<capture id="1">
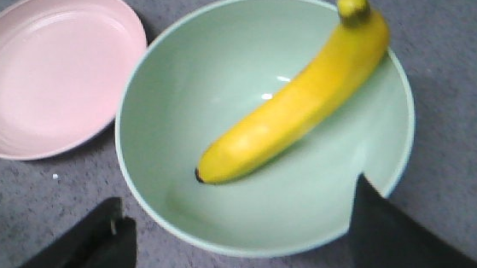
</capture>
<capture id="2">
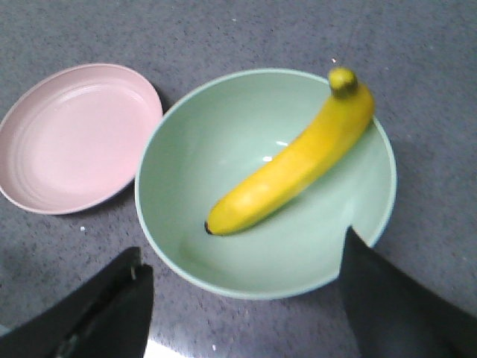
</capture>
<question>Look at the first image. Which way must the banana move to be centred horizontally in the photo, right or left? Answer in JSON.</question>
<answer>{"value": "left"}</answer>
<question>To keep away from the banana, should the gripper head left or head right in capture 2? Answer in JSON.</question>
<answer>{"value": "left"}</answer>
